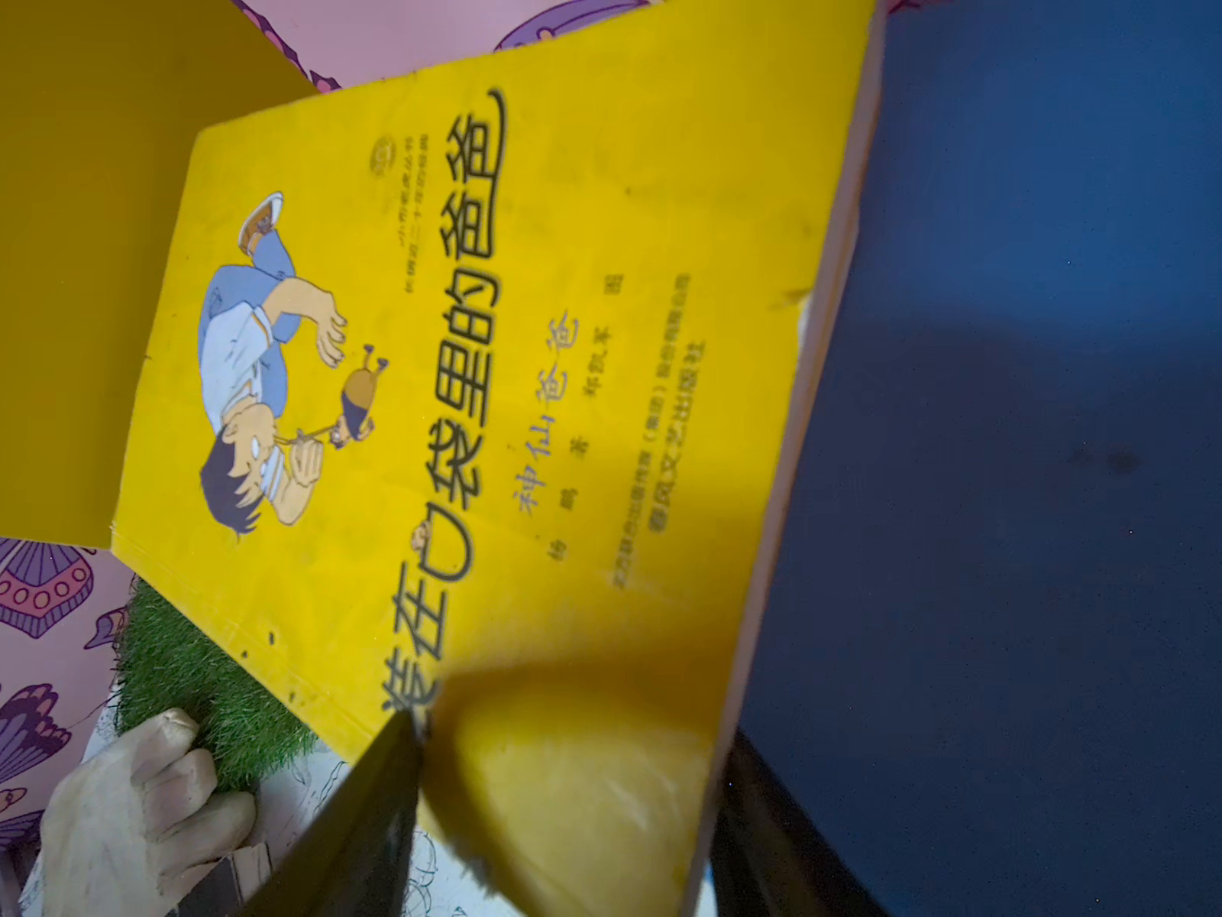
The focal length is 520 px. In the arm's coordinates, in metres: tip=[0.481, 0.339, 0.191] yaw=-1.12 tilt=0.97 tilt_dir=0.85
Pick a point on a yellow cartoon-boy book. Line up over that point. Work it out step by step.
Yellow cartoon-boy book: pixel (470, 358)
Spot straight below the gripper: (549, 742)
Gap right in the image ≈ -0.004 m
Gap up in the image ≈ 0.065 m
Image right, in the arm's axes = (cos(yaw), sin(yaw)) = (cos(-1.12), sin(-1.12)) = (0.436, -0.900)
Image up, in the arm's axes = (-sin(yaw), cos(yaw)) = (0.900, 0.436)
Move = gap right × image right + gap up × image up = -0.004 × (0.436, -0.900) + 0.065 × (0.900, 0.436) = (0.057, 0.032) m
Target = tip + move = (0.481, 0.339) + (0.057, 0.032) = (0.538, 0.371) m
Distance to move = √(0.057² + 0.032²) = 0.065 m
Lined up already (within 0.02 m)? 0.065 ≥ 0.02, so no
